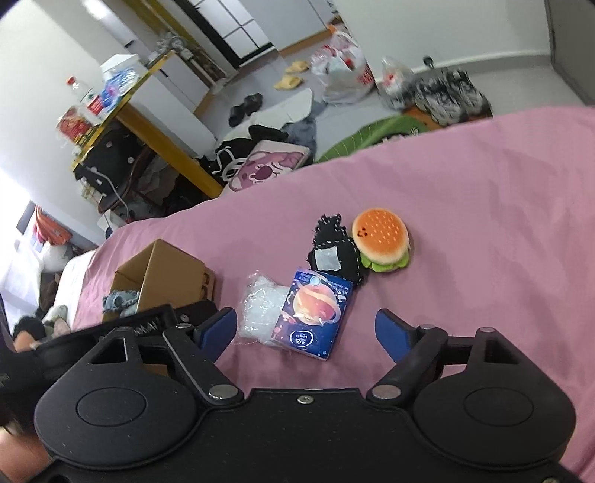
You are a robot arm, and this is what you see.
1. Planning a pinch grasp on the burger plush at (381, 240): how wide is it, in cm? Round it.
5 cm.
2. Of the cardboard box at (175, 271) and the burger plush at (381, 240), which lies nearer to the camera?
The burger plush.
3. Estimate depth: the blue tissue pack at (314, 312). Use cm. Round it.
23 cm.
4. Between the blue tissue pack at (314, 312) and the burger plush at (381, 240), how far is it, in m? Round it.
0.08 m.
